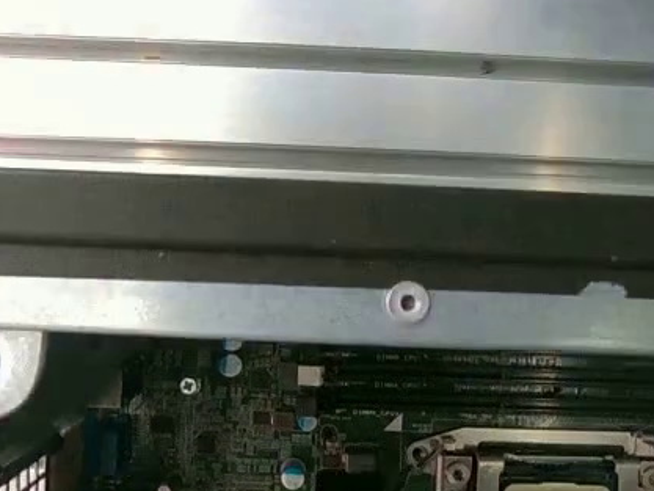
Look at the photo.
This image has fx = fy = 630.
[request] does the spot at column 22, row 355 sit further than 10 cm away from the lens
[reply] no
[request] At what distance from the camera does the spot at column 331, row 239 appear? Round it.
[reply] 7 cm
[request] From where this photo was taken, how far away is the spot at column 261, row 455? Round it.
[reply] 22 cm
[request] Out of the spot at column 526, row 300 and the spot at column 350, row 411, which is closer in?
[reply] the spot at column 526, row 300
[request] What is the distance between the camera and the spot at column 576, row 490? Round it.
[reply] 21 cm
